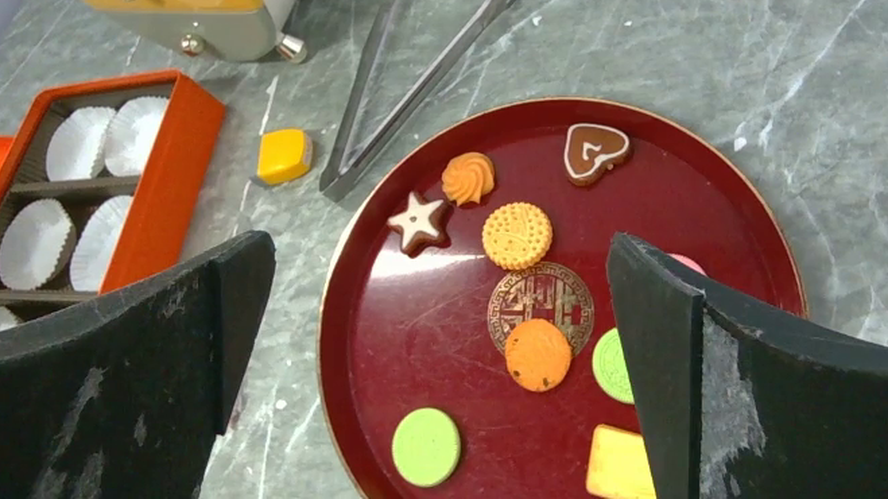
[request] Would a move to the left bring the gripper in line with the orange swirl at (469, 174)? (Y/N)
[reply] N.
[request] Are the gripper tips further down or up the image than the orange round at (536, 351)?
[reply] Up.
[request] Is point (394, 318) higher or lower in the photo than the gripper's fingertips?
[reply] Lower.
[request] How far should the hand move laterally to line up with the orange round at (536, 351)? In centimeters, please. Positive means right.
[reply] 5.2
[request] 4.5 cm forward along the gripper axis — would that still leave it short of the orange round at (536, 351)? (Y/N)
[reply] Y.
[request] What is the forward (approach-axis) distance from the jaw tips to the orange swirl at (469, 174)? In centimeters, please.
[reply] 19.4
